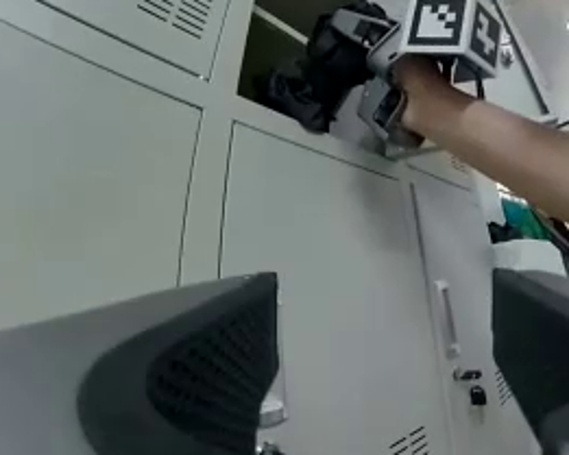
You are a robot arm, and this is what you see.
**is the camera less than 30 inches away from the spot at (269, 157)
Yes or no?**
yes

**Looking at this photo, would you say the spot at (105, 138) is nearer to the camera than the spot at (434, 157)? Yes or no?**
yes

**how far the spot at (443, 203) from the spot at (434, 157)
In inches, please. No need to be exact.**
4

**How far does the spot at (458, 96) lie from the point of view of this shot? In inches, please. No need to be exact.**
10

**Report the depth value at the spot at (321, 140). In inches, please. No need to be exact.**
15

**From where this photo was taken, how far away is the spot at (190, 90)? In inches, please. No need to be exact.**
11

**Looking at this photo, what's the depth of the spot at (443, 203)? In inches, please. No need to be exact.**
21

